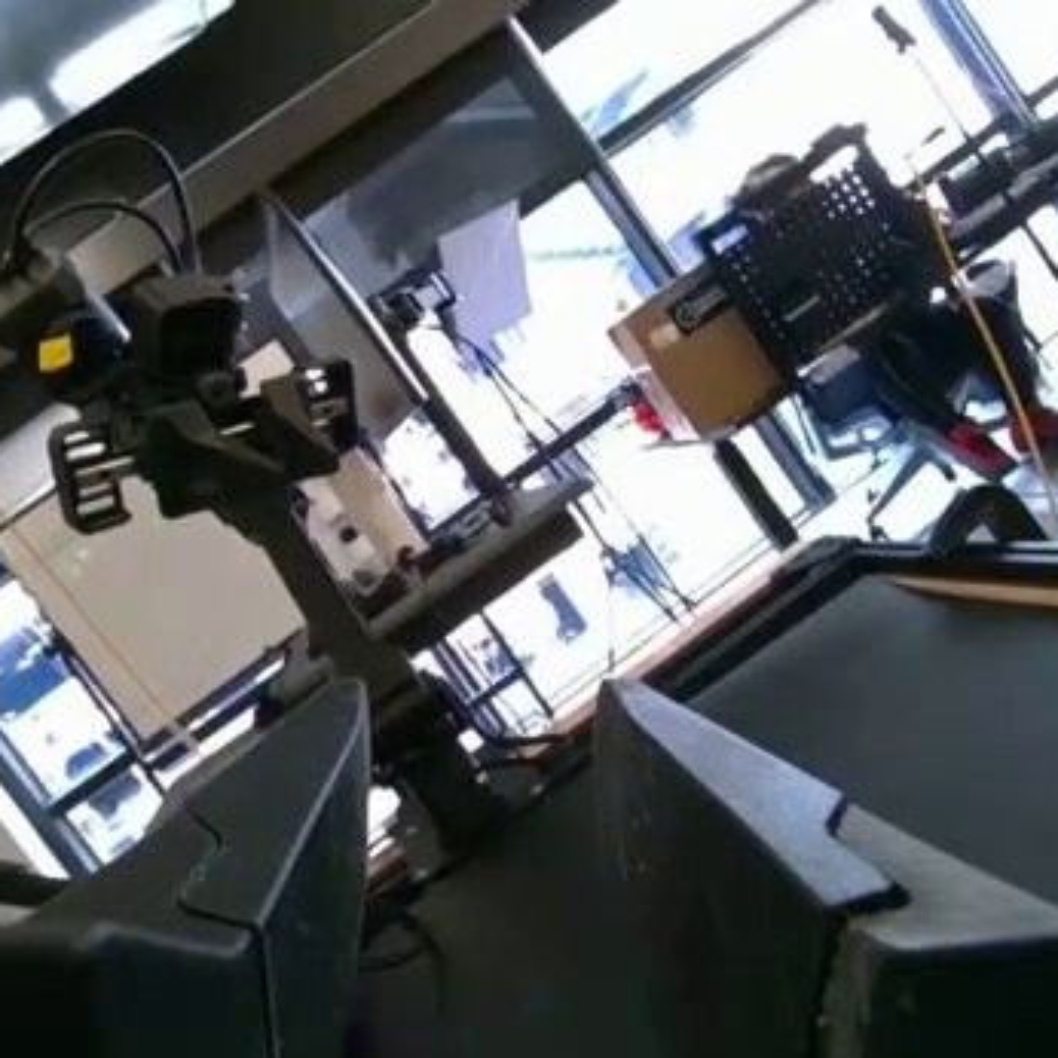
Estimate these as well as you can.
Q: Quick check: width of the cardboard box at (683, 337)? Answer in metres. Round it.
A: About 0.27 m
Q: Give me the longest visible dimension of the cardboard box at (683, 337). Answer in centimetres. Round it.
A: About 38 cm
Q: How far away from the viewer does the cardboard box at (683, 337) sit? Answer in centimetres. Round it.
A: About 239 cm
